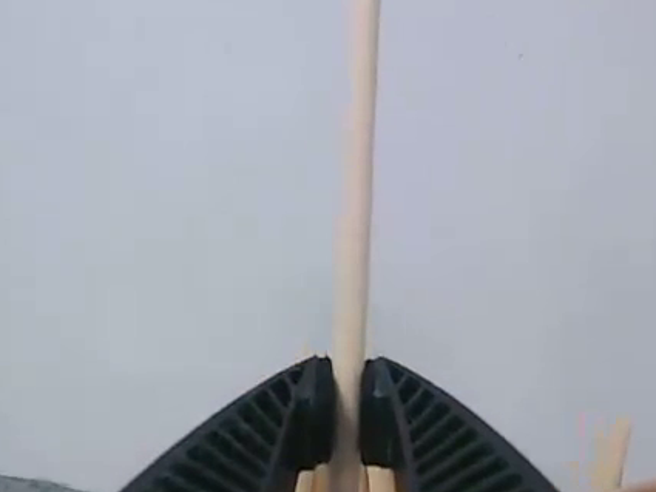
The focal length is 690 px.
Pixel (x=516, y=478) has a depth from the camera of 0.091 m.
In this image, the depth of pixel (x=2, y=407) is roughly 0.490 m.
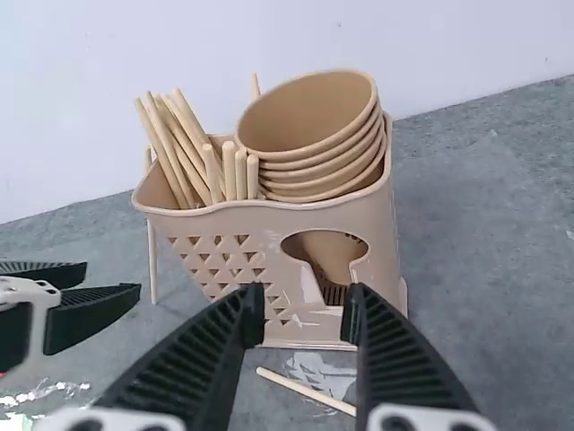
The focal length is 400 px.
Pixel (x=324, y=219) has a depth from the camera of 0.203 m.
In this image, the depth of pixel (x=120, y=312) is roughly 0.234 m.
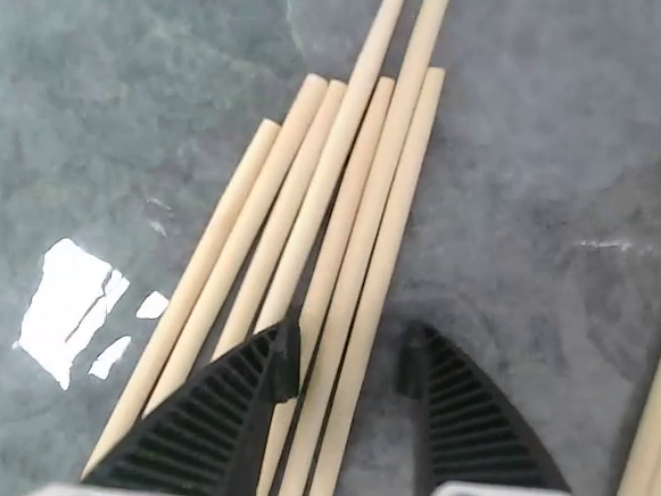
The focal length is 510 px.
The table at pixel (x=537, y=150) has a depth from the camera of 0.121 m.
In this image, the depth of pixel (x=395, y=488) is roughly 0.125 m.
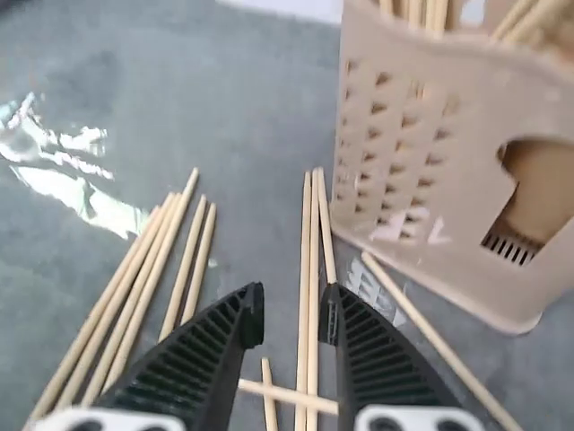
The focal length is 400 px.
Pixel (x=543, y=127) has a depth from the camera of 0.140 m.
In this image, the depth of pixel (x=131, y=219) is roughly 0.288 m.
